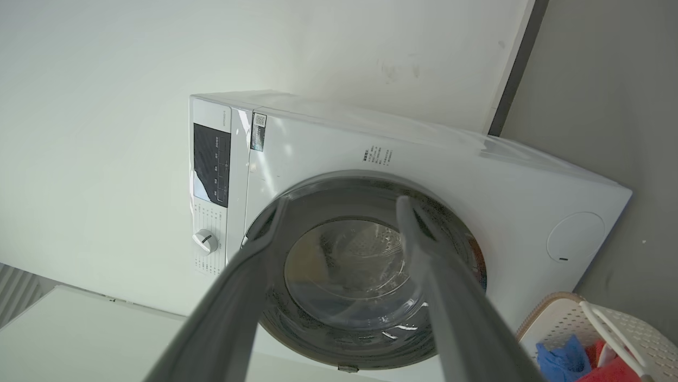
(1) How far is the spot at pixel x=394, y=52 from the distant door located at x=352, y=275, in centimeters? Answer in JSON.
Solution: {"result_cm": 76}
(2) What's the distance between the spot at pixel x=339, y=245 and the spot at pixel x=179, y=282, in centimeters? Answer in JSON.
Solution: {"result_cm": 125}
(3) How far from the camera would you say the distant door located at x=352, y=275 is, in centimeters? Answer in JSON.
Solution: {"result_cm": 62}
